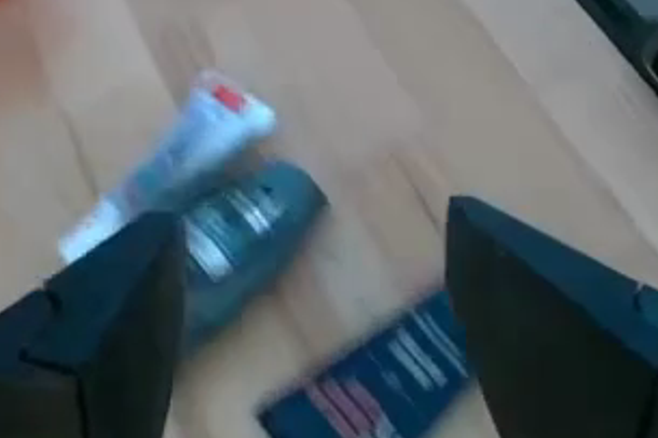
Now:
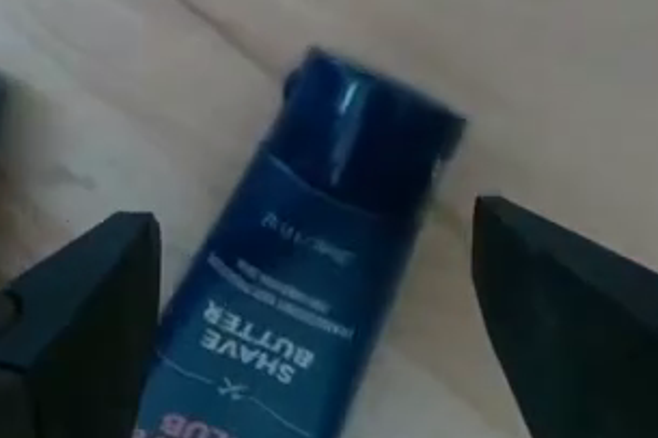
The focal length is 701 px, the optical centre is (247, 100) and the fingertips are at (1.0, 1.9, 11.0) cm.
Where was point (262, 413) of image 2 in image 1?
[402, 398]
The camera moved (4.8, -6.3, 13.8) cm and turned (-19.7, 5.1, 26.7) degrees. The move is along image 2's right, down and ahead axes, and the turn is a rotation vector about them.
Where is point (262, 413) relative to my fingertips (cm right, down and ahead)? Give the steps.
Same point in image 1: (402, 398)
Lens distortion: small
Without the rotation = (402, 398) rotated by (19.7, -5.1, -26.7) degrees = (386, 68)
Shift in y = 68 − 413 = -345 px
Pixels from centre = 68 − 100 = -32 px
Depth = (focal length × move down − pixels from centre × move ahead) / shift = (701 × (-6.3) − (-32) × 13.8) / (-345) = (-4416.3 − (-441.6)) / (-345) = -3974.7 / (-345) = 11.5 cm
Right of the camera = (x − centre x) × depth / focal length = (262 − 247) × 11.5 / 701 = 0.2 cm
Down from the camera = (y − centre y) × depth / focal length = (413 − 100) × 11.5 / 701 = 5.1 cm
From the fingertips = (right, down, depth) − fingertips = (0.2, 5.1, 11.5) − (1.0, 1.9, 11.0) = (-0.8, 3.2, 0.5) cm
If I closed now, would that point be between the fingertips? no
